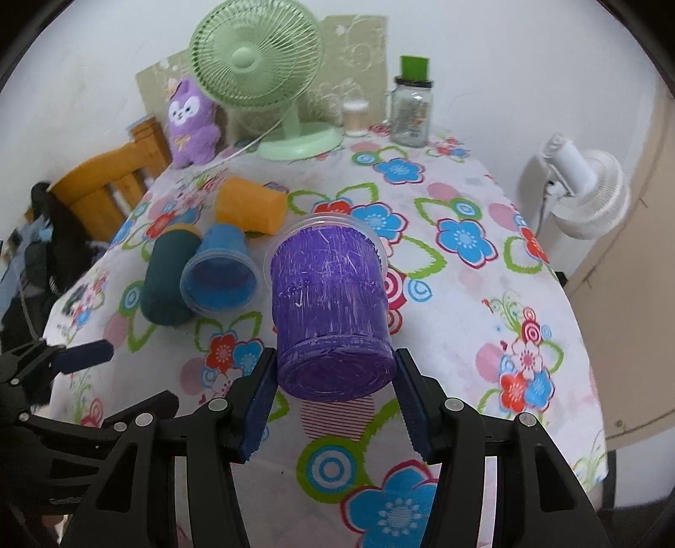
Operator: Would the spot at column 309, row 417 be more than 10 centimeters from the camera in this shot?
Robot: Yes.
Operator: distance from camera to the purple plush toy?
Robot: About 40.5 centimeters.
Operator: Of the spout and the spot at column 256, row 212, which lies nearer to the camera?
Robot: Not in frame.
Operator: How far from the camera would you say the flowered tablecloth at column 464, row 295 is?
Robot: About 24.0 centimeters.
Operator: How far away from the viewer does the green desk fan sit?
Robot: About 28.7 centimeters.
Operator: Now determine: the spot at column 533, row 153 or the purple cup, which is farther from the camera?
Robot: The spot at column 533, row 153.
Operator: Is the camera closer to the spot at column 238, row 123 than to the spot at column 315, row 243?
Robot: No.
